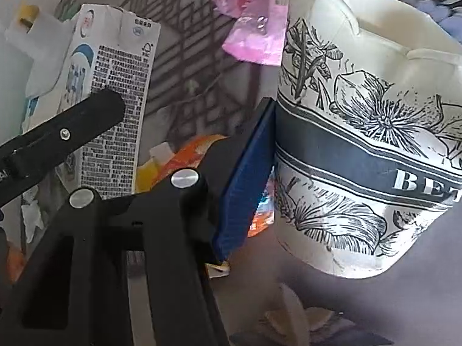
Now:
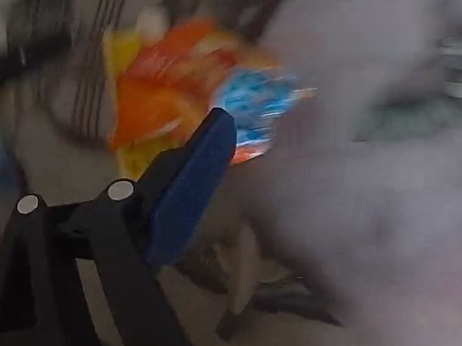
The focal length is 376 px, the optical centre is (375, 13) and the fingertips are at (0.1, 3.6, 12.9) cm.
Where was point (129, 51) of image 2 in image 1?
[150, 173]
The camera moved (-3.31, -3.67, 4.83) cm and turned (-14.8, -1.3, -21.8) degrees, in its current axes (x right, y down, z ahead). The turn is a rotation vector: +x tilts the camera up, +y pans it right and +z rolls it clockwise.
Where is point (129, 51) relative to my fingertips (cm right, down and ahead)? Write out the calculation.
Same point in image 1: (150, 173)
Lens distortion: too large to triangulate
Estimated depth: about 22.3 cm
Right of the camera: about -17.4 cm
Down from the camera: about 2.7 cm
Offset = (right, down, depth) - fingertips = (-17.4, 2.7, 22.3) - (0.1, 3.6, 12.9) = (-17.5, -0.9, 9.4) cm
Would closing now pinch that exact spot? no
